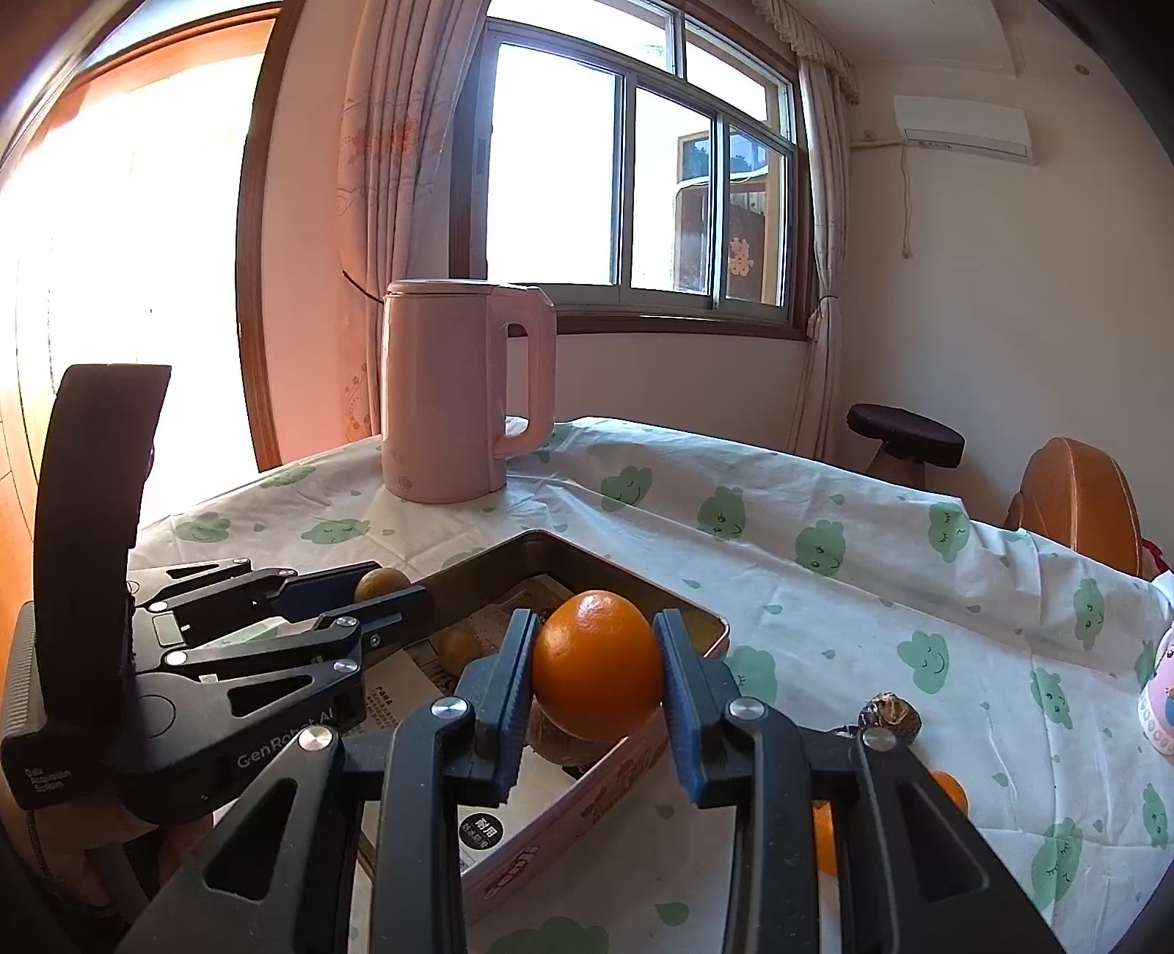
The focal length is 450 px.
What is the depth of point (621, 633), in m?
0.103
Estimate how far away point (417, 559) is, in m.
0.338
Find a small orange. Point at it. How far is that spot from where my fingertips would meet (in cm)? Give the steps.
Where the fingertips would meet: pixel (595, 629), depth ≈ 12.9 cm
Small orange: pixel (596, 654), depth ≈ 9.9 cm
Forward = object depth - fingertip depth = 9.9 - 12.9 = -3.0 cm
Right of the fingertips ≈ 0.0 cm
Down from the fingertips ≈ -0.3 cm
Distance = √(forward² + right² + down²) = √((-3.0)² + 0.0² + (-0.3)²) = 3.0 cm
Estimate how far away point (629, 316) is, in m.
1.381
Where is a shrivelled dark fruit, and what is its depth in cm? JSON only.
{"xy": [886, 710], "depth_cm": 18.3}
